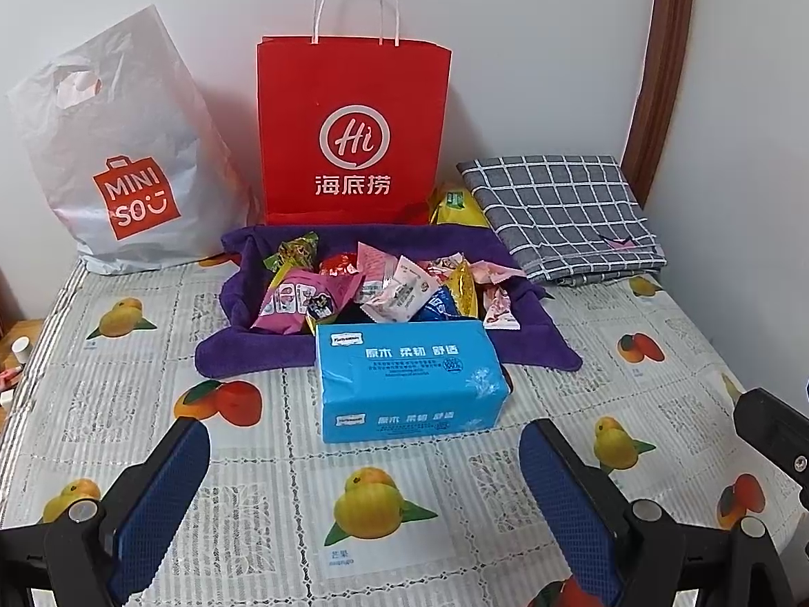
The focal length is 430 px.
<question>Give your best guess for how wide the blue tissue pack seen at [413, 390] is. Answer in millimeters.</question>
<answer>102 mm.</answer>
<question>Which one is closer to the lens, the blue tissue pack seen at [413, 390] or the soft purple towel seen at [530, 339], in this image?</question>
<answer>The blue tissue pack.</answer>
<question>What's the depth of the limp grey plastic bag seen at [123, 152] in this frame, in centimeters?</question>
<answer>39.1 cm.</answer>
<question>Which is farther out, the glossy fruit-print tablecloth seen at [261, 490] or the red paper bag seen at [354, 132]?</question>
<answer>The red paper bag.</answer>
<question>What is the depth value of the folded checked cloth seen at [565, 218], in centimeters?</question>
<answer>60.5 cm.</answer>
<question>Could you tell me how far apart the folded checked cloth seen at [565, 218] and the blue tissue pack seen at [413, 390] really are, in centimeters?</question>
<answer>44.6 cm.</answer>
